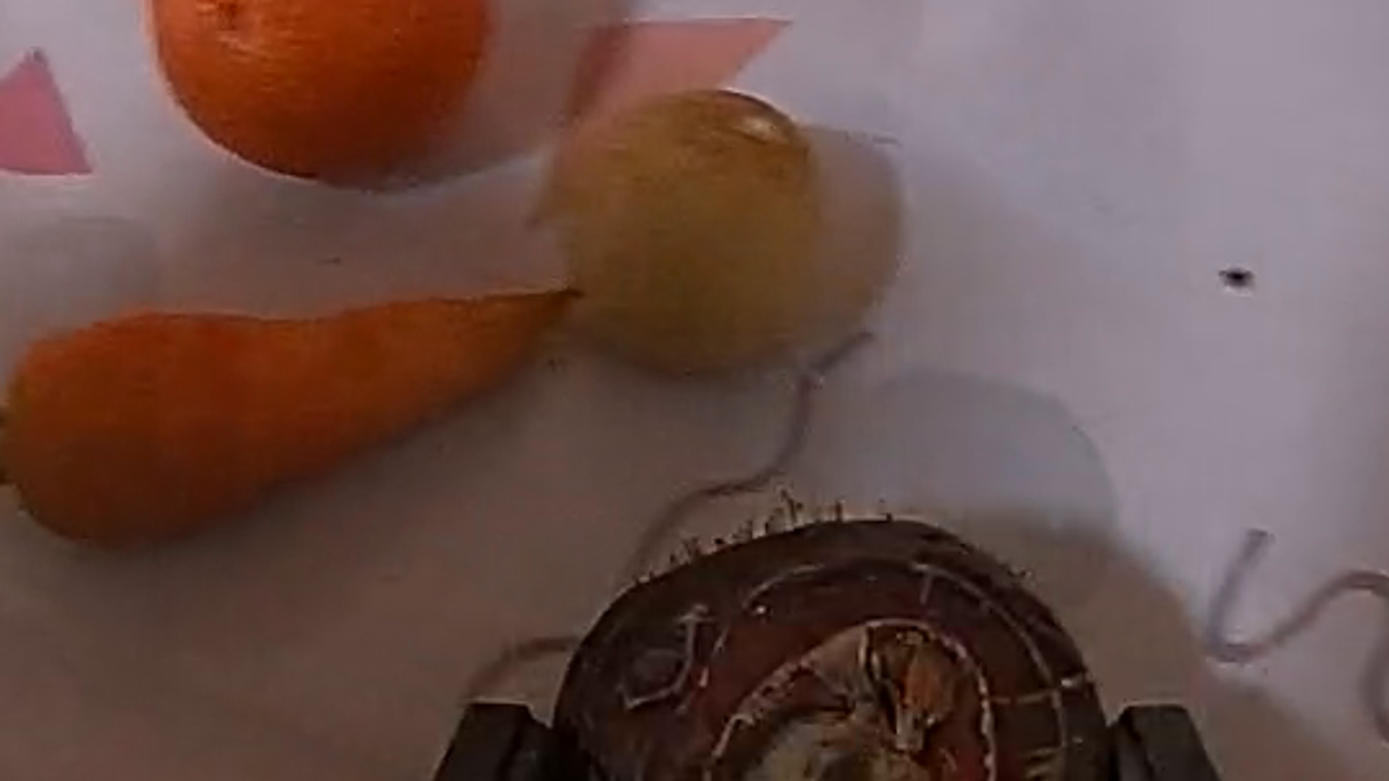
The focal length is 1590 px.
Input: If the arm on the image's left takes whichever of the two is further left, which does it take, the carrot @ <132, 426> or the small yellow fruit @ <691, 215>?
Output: the carrot
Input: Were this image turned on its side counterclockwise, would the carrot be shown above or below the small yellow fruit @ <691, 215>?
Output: below
